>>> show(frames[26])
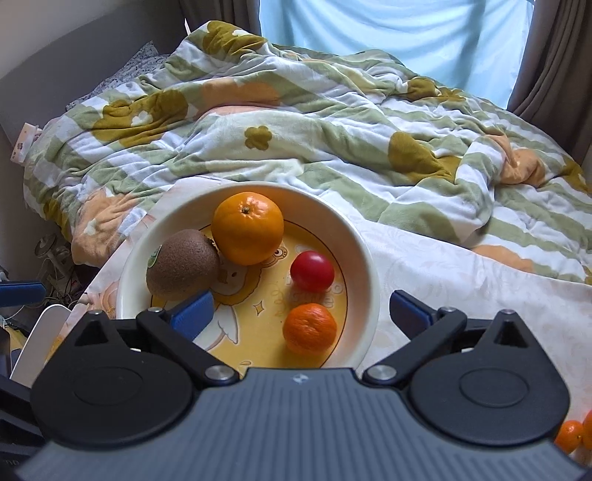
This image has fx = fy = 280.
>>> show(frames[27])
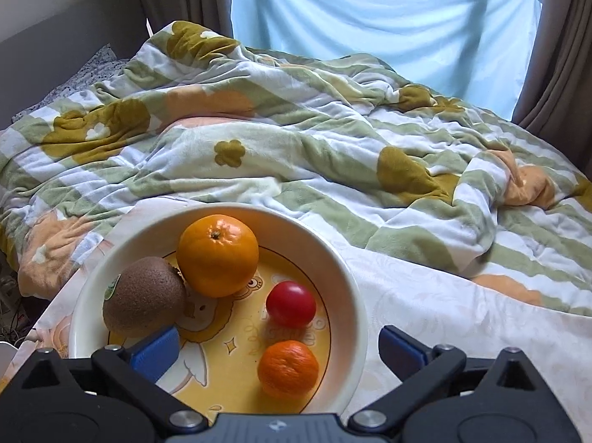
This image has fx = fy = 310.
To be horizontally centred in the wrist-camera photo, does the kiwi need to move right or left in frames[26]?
Right
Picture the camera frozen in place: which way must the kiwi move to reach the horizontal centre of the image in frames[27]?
Right
